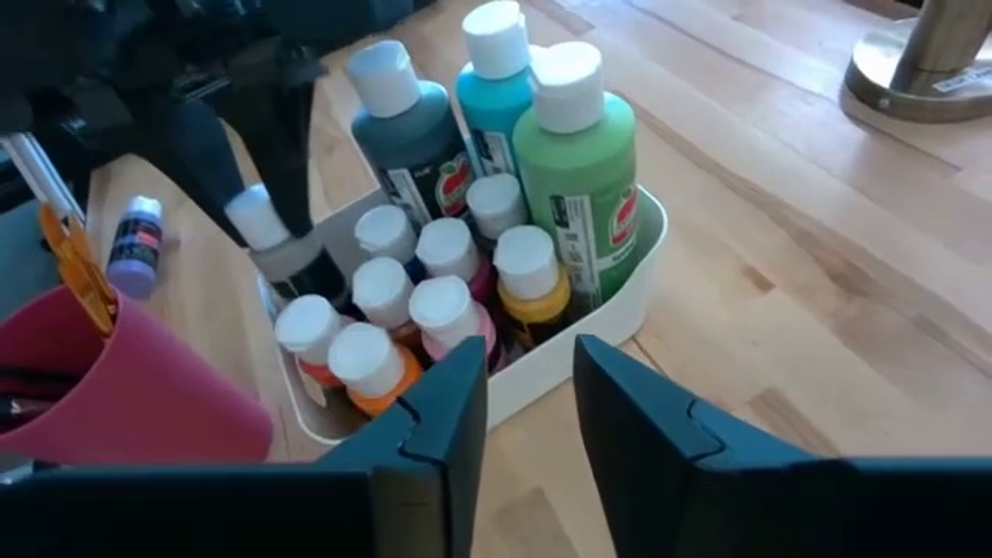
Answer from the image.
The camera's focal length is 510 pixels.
Sorting the green bottle near <574, 132> and the cup by pixel x in ascending order, which comes first, the green bottle near <574, 132> or the cup?
The cup
If this image had been mistakenly mirrored left-to-right, on which side of the light blue bottle near <493, 93> would the cup appear, left or right?
Right
